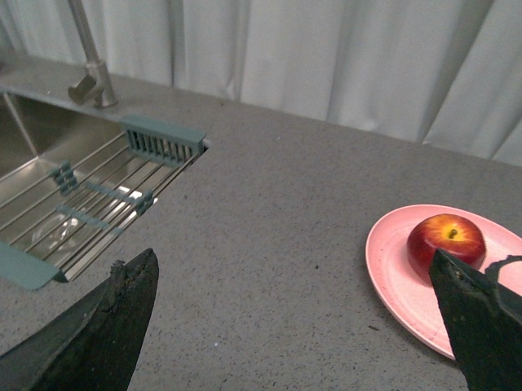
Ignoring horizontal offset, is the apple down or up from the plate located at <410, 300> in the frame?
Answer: Up.
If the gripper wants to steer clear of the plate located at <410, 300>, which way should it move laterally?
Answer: Left.
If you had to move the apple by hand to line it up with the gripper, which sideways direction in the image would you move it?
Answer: Left.
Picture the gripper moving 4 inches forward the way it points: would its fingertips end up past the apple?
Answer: No.
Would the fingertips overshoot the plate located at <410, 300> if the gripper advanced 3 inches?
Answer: No.
